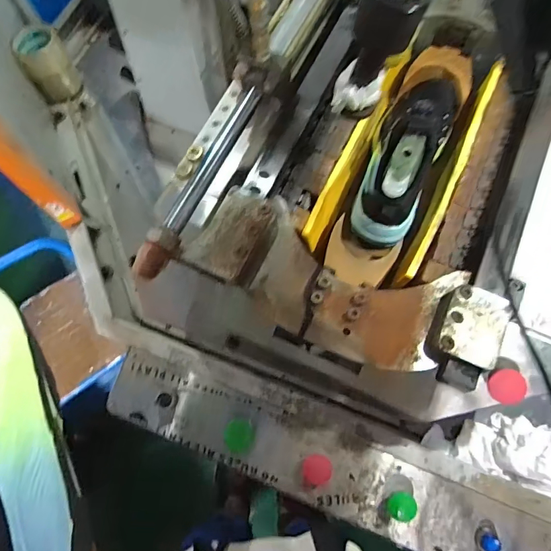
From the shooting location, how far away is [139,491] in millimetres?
1384

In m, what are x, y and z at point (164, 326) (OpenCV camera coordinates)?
(-0.199, 0.093, 0.759)

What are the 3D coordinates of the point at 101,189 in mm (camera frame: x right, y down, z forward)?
(-358, -177, 863)

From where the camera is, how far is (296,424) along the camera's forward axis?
2.024 feet

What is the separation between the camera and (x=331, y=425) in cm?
60.8

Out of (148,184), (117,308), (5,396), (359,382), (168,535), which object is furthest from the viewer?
(168,535)

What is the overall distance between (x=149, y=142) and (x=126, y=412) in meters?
0.571

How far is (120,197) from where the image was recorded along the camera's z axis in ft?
2.815

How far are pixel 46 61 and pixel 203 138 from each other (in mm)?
526

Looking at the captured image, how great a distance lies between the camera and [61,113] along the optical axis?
92.2 centimetres

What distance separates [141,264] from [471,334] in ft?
1.191

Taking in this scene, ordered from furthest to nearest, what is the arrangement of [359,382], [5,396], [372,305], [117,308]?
[117,308] → [359,382] → [372,305] → [5,396]

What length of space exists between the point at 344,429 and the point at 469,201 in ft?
1.179

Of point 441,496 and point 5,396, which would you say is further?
point 441,496

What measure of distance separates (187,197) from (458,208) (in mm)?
351

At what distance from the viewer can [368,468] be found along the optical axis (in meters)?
0.594

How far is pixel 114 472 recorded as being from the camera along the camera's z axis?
137.1 centimetres

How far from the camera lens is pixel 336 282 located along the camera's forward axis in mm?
488

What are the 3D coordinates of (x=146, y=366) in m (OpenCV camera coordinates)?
(-0.201, 0.142, 0.654)

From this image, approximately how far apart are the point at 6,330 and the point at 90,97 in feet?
2.516

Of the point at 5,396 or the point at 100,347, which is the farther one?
the point at 100,347

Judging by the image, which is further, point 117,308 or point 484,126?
point 117,308

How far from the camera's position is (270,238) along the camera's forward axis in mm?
503
